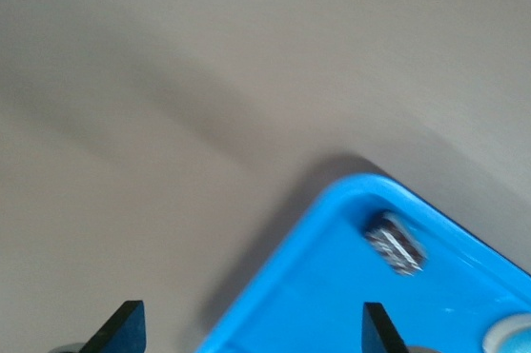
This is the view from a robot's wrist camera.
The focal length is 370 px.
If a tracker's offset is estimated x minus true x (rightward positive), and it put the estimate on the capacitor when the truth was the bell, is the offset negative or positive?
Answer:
negative
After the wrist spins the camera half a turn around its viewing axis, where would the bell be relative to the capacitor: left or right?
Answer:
left
